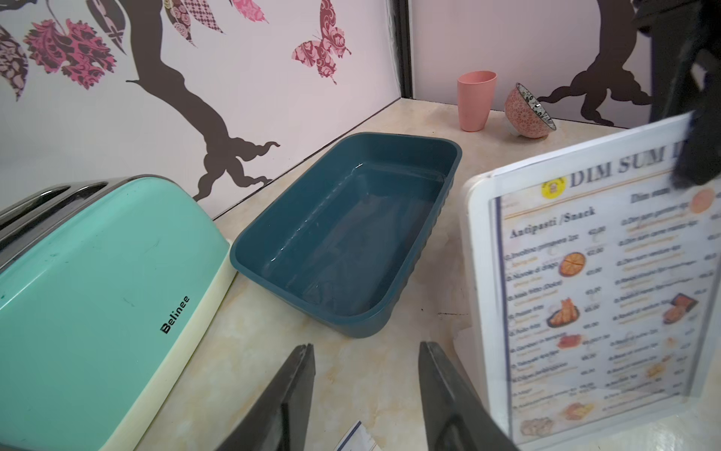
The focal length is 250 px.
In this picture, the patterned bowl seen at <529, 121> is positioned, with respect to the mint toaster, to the right.
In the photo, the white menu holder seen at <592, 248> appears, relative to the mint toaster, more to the right.
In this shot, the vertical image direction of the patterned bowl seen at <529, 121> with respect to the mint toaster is up.
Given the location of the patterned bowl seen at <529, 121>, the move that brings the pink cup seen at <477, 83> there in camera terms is 7.8 cm to the right, 8.7 cm down and 4.3 cm back.
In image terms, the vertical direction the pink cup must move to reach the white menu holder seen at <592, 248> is down.
